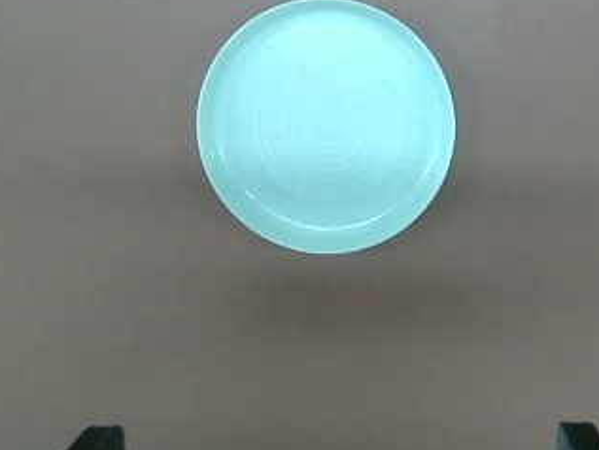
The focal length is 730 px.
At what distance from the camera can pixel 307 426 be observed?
59.7 centimetres

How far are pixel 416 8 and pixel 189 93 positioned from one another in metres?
0.176

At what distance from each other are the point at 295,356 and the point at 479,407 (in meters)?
0.150

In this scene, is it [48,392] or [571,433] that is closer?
[571,433]

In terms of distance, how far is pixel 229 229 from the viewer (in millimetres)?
565

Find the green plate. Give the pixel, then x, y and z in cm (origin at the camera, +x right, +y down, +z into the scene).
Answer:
[327,127], at (2.1, -7.2, 53.6)

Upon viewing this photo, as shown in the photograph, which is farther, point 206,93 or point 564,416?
point 564,416

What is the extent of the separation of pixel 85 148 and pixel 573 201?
36.5cm

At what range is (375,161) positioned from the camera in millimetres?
538

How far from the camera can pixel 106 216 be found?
0.572 m

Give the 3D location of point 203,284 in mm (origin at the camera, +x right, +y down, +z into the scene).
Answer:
(-72, 44, 577)

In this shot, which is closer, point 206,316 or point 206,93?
point 206,93

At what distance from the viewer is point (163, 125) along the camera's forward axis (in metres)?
0.550

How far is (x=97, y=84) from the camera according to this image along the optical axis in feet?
1.796

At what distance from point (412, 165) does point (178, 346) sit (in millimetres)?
230

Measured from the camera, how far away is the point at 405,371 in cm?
57.7

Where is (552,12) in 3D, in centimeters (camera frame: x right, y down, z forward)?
(18.1, -15.2, 49.8)

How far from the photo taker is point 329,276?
56.5cm
